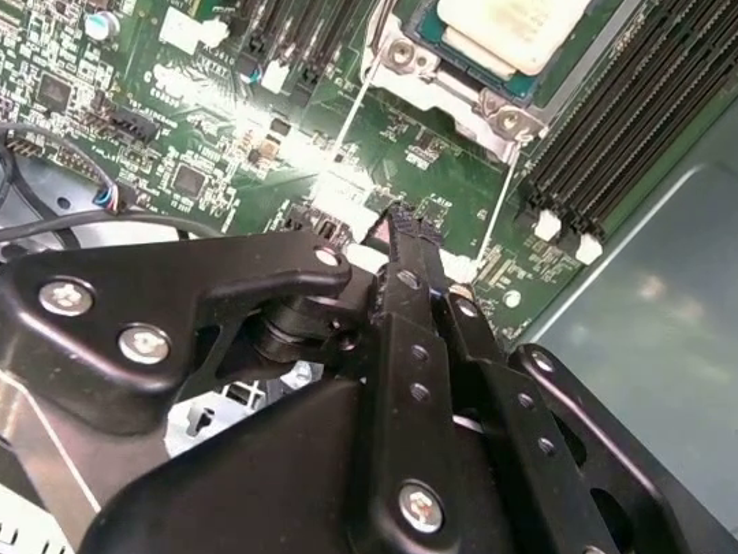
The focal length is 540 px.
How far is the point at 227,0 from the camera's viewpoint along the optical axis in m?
0.168

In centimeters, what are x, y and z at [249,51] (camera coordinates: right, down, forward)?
(-4.0, -7.5, 17.9)

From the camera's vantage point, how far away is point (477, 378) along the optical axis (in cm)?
10.1

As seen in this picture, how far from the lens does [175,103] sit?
0.205m

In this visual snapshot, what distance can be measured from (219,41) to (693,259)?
0.174m

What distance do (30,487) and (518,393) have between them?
77 millimetres

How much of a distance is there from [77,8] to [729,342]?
25.5 cm

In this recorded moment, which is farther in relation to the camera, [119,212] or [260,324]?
[119,212]

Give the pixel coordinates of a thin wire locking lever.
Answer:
[351,112]

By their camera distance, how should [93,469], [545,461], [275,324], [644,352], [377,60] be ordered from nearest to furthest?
[93,469]
[545,461]
[275,324]
[377,60]
[644,352]

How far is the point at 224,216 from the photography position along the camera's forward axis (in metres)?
0.229

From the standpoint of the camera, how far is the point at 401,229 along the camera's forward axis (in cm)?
15.4

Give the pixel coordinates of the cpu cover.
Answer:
(515, 6)

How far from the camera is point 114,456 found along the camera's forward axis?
0.064 m

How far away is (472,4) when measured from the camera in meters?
0.176

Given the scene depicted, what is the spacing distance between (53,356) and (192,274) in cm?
2.7

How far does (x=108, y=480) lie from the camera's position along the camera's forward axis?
61 mm

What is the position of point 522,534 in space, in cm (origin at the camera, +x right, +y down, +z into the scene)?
(2.1, 3.4, 7.3)

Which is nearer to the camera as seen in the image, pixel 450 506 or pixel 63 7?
pixel 450 506
